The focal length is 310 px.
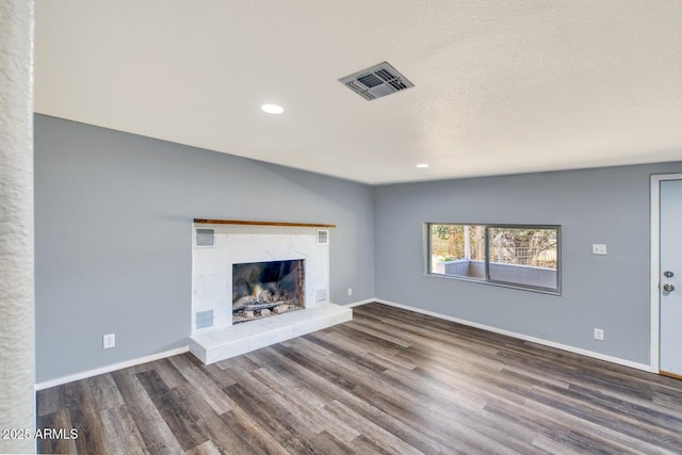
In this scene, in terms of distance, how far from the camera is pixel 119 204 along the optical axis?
3.05 meters

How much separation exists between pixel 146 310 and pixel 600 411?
4263 mm

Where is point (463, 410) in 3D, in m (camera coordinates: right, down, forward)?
(1.01, 1.52, 2.58)

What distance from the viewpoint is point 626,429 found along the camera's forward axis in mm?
2387

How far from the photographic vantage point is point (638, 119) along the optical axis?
215 centimetres

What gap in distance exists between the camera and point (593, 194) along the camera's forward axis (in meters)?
3.65

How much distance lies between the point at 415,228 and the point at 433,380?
2.75 meters

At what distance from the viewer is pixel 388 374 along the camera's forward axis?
10.3ft

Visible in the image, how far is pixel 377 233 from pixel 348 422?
12.6ft

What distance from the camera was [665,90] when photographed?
1733 millimetres

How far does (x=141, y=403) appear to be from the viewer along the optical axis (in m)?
2.56

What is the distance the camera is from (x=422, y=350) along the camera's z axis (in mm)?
3754

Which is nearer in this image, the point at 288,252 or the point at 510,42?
the point at 510,42

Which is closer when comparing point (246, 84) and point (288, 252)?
point (246, 84)

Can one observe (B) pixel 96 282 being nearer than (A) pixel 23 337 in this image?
No

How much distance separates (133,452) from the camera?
2064 millimetres

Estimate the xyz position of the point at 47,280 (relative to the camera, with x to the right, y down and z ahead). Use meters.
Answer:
(-2.52, 0.46, 2.67)

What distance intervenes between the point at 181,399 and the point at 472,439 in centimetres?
233

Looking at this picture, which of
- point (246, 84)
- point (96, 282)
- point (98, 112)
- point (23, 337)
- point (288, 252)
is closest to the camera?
point (23, 337)

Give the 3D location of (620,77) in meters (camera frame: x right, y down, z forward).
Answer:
(1.45, -0.78, 1.61)

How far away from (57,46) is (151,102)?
0.67m

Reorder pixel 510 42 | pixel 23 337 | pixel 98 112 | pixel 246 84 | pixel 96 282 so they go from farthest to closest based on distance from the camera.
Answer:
pixel 96 282 → pixel 98 112 → pixel 246 84 → pixel 510 42 → pixel 23 337

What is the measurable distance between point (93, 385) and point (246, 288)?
1.81 meters
